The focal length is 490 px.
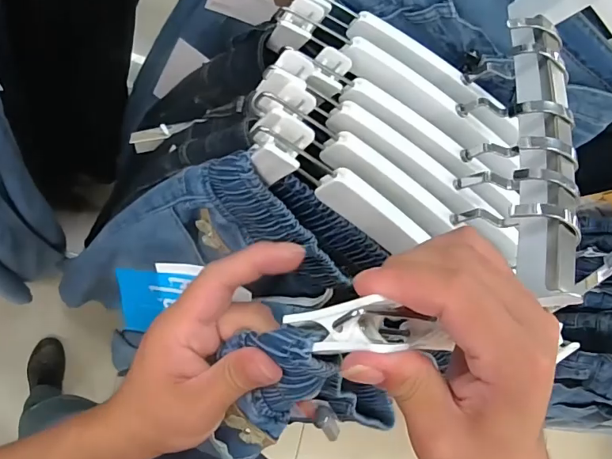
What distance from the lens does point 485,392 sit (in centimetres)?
17.0

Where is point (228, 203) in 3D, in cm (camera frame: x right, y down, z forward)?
(-5.2, -1.8, 33.0)

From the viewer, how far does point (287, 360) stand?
21.2 centimetres

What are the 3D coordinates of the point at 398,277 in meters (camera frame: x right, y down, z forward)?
(0.035, 0.017, 0.182)

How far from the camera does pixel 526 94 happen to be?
28.9cm

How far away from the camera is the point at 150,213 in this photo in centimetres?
41.0

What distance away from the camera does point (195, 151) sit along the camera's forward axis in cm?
35.5

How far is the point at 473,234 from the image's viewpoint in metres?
0.206

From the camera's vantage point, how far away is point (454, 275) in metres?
0.172

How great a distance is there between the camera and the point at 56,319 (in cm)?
115.5

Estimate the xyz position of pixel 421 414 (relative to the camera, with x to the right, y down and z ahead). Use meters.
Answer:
(0.048, 0.071, 0.180)

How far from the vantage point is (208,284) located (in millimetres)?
234
